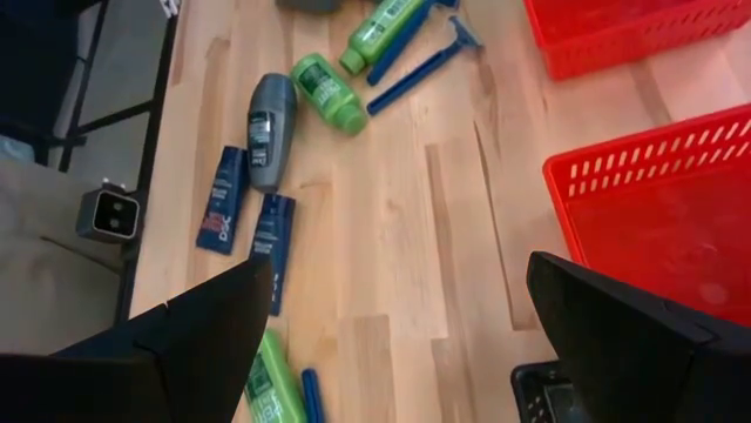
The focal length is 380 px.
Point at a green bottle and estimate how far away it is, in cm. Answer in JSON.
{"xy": [324, 88], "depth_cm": 35.4}
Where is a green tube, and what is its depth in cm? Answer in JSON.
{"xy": [266, 401], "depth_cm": 27.6}
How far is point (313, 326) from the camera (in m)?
0.309
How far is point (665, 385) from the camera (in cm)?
6.4
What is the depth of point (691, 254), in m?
0.234
